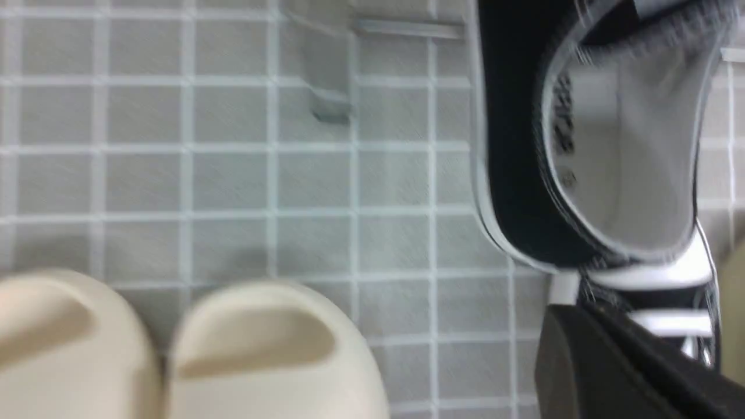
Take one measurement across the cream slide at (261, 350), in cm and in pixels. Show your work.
Physical size ≈ 10.4 cm
Endpoints: (171, 350), (369, 350)
Size in the image = 369 - 171 = 198 px
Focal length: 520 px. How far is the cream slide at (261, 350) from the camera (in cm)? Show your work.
Depth = focal length × physical size / size in the image = 520 × 10.4 / 198 = 27.3 cm
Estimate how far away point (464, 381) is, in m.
0.316
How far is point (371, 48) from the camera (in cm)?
32.0
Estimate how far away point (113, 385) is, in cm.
25.5
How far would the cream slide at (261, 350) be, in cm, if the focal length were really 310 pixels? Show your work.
Depth = focal length × physical size / size in the image = 310 × 10.4 / 198 = 16.3 cm
